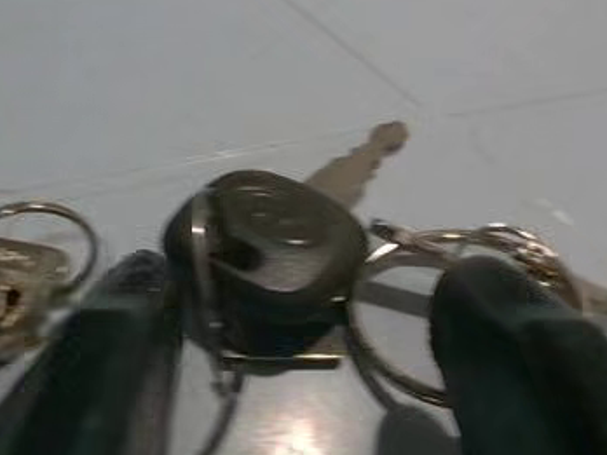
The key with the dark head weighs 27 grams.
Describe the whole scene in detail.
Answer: A dark, rounded key fob with a metal key blade pointing up and to the right sits in the middle of a pale, glossy surface. Metal rings lie on both sides of it, with a blurry metal piece attached at the left edge. Two dark gripper fingers reach in from the bottom left and bottom right, and light reflects off the surface near the bottom.
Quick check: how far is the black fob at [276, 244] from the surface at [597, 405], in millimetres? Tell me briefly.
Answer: About 62 millimetres, straight-line.
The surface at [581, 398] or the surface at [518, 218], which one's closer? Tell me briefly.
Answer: The surface at [581, 398].
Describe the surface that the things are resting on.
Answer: They are on a smooth, shiny, pale grey or white surface with thin lines that look like tile joints.
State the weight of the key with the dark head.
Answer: The key with the dark head weighs 27 grams.
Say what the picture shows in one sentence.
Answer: The picture shows a key with a dark rounded head and some metal rings on a pale, shiny surface, with dark gripper fingers on either side.
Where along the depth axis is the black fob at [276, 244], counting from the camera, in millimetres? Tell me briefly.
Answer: Close to 119 millimetres.
